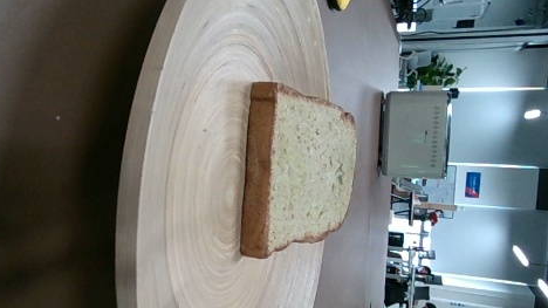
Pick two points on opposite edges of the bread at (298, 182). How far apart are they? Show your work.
True size ≈ 10.6 cm
Endpoints: (294, 243), (304, 95)
Size in the image = √((304 − 294)² + (243 − 95)²) = 148 px
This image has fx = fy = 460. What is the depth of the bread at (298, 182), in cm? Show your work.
Depth = focal length × true size ÷ size in the image = 460 × 10.6 ÷ 148 = 32.9 cm
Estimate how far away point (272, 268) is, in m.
0.352
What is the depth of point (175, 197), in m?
0.217
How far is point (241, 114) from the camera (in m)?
0.296
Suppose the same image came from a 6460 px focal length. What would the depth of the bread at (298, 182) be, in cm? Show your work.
Depth = focal length × true size ÷ size in the image = 6460 × 10.6 ÷ 148 = 462.7 cm
